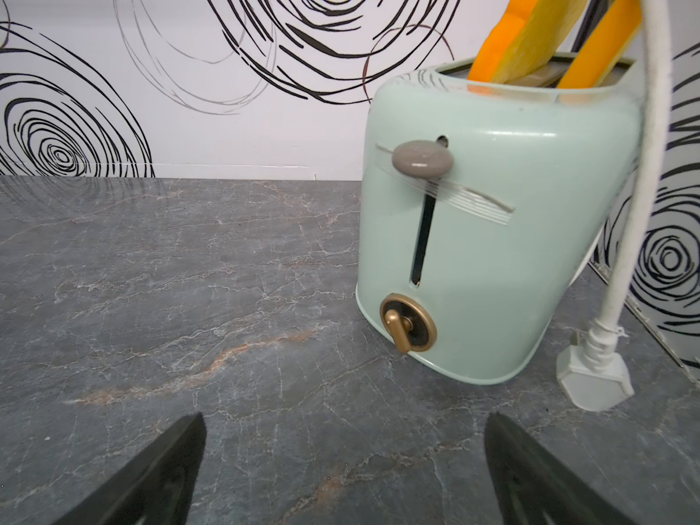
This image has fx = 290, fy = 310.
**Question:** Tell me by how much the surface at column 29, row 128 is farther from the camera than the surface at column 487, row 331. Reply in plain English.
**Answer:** It's 28.8 cm farther away.

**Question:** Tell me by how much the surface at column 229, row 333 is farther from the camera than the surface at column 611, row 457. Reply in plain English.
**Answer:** It's 6.1 cm farther away.

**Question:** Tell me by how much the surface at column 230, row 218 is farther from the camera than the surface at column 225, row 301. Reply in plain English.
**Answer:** It's 9.9 cm farther away.

